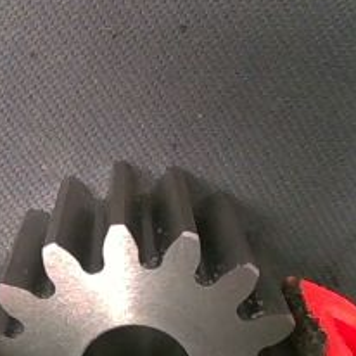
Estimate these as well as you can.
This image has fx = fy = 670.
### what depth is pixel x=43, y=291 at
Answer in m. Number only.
0.082

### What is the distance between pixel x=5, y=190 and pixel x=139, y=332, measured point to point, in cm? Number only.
3.0

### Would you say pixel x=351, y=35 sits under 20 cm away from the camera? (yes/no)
yes

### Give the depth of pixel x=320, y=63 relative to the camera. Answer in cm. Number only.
10.0

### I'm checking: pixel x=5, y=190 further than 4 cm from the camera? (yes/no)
yes

